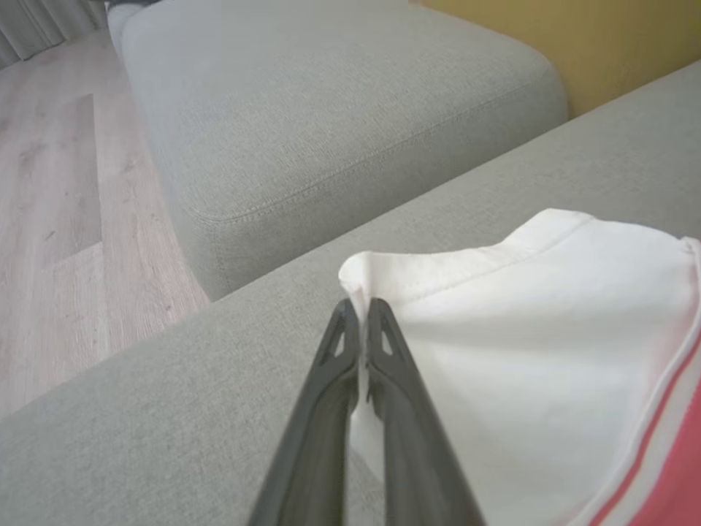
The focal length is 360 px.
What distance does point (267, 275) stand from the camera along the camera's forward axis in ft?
0.988

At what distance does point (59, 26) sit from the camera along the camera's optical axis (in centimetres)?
250.7

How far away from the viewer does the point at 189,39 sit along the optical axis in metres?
0.713

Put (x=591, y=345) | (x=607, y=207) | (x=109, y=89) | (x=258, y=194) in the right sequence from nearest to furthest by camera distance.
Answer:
1. (x=591, y=345)
2. (x=607, y=207)
3. (x=258, y=194)
4. (x=109, y=89)

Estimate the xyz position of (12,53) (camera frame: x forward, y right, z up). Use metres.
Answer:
(2.452, -2.344, 1.454)

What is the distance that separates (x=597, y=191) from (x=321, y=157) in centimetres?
26.7

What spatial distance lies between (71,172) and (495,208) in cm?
144.7

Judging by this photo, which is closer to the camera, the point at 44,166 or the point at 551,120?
the point at 551,120

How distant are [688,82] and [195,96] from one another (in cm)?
60.7

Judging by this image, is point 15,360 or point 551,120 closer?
point 551,120

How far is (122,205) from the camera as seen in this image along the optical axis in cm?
103.4

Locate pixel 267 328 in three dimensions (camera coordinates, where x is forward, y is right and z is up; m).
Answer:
(0.239, -0.055, -0.044)

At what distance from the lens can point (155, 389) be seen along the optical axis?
226 mm

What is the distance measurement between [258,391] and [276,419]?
0.023 metres

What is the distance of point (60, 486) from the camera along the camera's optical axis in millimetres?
195

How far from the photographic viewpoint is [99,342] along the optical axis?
72.9 centimetres

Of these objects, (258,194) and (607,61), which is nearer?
(258,194)

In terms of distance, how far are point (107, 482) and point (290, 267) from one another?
18.1 centimetres

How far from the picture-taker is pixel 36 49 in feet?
8.238

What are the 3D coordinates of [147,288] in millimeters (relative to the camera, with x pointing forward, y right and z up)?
(803, -452, -57)

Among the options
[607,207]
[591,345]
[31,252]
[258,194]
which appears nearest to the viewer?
[591,345]

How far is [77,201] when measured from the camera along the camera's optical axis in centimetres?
109.9

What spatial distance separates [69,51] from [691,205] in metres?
3.268
